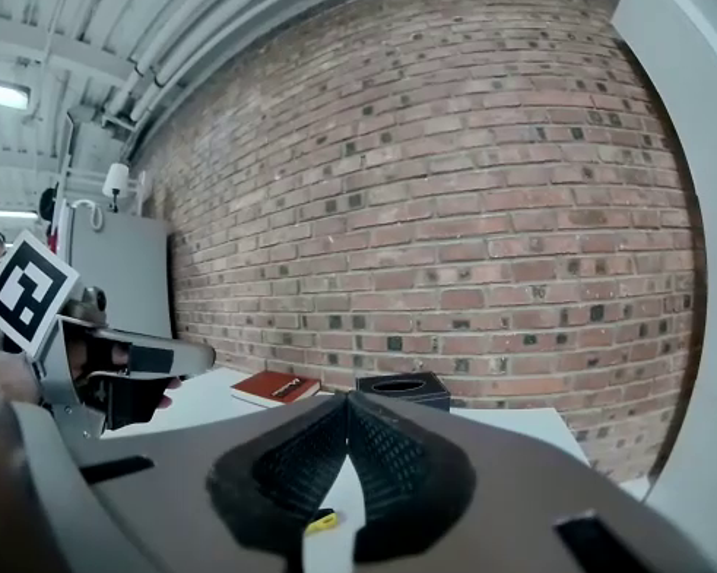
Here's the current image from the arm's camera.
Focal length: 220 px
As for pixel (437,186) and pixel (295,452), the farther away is pixel (437,186).
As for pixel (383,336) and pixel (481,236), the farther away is pixel (383,336).
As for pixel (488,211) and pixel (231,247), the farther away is pixel (231,247).
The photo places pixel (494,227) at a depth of 0.474 meters.
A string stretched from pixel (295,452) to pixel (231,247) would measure 0.903 meters.
